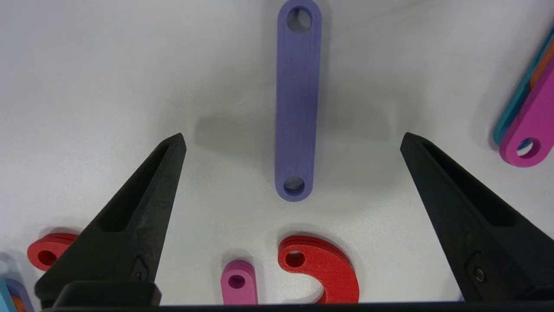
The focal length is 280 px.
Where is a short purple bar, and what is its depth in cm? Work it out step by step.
Pixel: (299, 40)
Edge pixels: (276, 100), (317, 101)
Apparent size = √((317 − 276)² + (101 − 100)²) = 41 px
Actual size ≈ 1.8 cm
Distance = focal length × actual size ÷ apparent size = 280 × 1.8 ÷ 41 = 12.3 cm
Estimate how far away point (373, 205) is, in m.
0.14
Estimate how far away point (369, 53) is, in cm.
12.1
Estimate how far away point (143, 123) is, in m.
0.13
